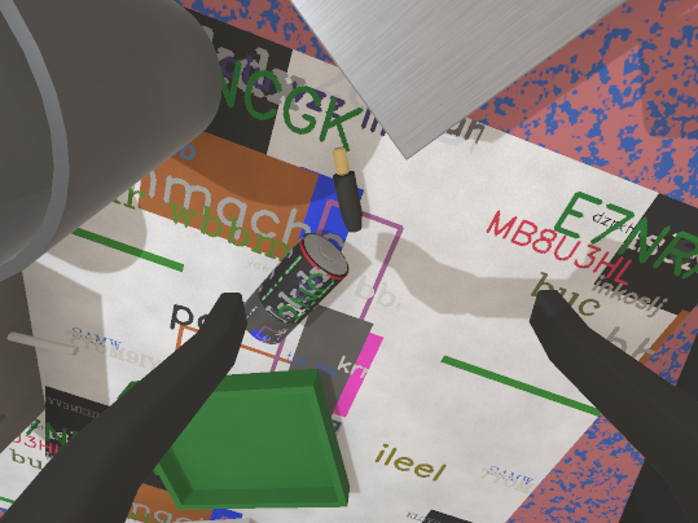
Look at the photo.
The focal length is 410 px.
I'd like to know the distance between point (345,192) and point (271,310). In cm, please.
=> 6.1
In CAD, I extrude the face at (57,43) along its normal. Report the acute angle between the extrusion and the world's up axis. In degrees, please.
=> 83
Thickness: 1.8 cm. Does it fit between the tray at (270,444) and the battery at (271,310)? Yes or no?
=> yes
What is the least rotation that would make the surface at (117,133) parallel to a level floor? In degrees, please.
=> 83
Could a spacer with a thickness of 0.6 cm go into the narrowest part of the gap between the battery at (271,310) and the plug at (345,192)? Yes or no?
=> yes
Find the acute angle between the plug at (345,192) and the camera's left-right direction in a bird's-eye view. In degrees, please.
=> 79
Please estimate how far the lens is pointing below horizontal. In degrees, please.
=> 61
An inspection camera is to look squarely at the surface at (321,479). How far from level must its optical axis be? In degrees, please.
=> 90
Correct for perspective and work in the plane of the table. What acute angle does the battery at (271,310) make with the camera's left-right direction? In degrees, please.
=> 51
